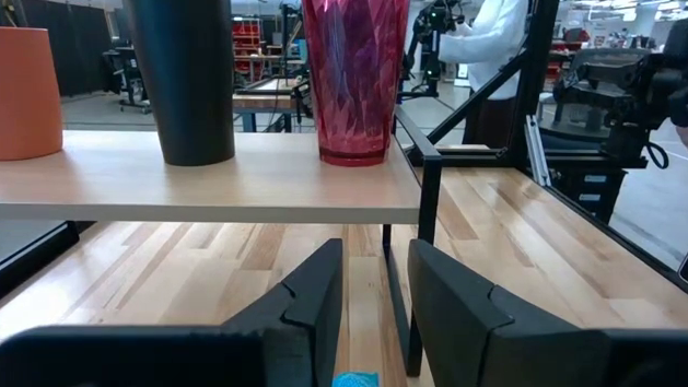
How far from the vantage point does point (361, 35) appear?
9.80 inches

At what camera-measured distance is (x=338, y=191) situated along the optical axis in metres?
0.243

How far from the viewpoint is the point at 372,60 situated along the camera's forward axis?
0.257 meters

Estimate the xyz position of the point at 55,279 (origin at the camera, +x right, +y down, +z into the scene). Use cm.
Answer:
(-31.7, 9.4, 38.9)

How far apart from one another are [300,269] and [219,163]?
0.240 meters

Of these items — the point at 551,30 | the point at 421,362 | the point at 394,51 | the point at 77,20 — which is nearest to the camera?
the point at 394,51

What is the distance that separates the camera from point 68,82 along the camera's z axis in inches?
165.95

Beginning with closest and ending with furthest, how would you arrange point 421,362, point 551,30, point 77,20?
point 421,362, point 551,30, point 77,20

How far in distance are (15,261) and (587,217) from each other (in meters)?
0.747

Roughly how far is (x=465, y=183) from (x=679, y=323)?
37.7 centimetres

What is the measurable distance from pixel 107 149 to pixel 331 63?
0.229 m

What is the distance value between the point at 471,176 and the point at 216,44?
0.560 m

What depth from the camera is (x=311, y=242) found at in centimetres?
46.8

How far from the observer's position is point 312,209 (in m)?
0.221

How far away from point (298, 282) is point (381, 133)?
0.227m

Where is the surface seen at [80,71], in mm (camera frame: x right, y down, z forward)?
(-3204, -1482, 4318)

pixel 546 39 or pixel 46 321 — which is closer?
pixel 46 321

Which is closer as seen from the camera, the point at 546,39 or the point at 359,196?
the point at 359,196

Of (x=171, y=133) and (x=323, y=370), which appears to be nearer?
(x=323, y=370)

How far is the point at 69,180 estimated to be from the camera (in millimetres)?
258

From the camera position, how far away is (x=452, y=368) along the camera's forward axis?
2.89 inches

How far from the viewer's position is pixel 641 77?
64.7 cm

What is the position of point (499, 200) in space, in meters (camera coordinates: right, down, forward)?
(0.261, 0.012, 0.589)
